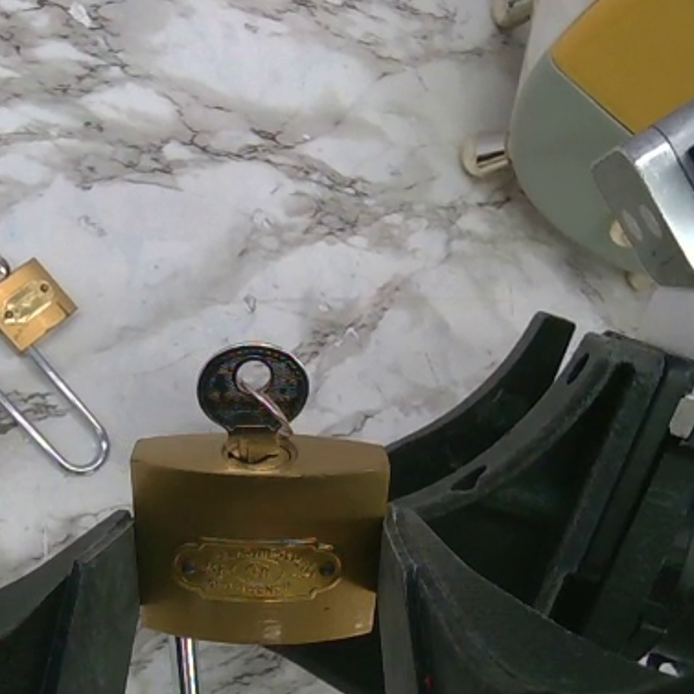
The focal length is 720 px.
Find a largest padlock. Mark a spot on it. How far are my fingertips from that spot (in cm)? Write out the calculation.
Where the fingertips would meet: pixel (258, 526), depth ≈ 14.9 cm
Largest padlock: pixel (260, 518), depth ≈ 13.1 cm
Ahead = object depth − fingertip depth = 13.1 − 14.9 = -1.8 cm
Right of the fingertips ≈ 0.1 cm
Down from the fingertips ≈ -0.4 cm
Total distance = √(ahead² + right² + down²) = √((-1.8)² + 0.1² + (-0.4)²) = 1.8 cm
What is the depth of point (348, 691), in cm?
17.7
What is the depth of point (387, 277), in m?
0.388
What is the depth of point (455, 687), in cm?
8.6
